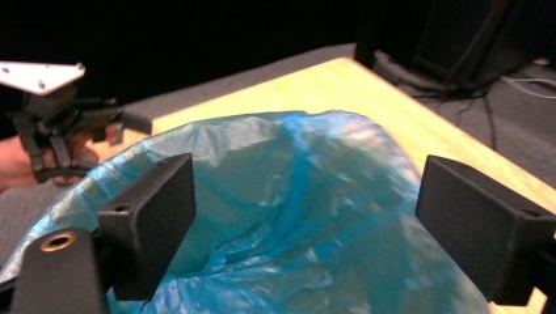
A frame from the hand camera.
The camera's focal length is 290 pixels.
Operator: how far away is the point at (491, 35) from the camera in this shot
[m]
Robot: About 1.28 m
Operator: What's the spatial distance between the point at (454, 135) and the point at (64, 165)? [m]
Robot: About 0.55 m
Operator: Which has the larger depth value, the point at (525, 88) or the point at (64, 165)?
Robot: The point at (525, 88)
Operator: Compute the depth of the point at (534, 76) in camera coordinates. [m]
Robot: About 1.66 m
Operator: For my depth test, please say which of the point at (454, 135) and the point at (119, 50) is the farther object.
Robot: The point at (119, 50)
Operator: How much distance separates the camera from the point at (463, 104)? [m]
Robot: About 1.51 m
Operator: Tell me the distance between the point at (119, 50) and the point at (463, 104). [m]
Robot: About 1.64 m
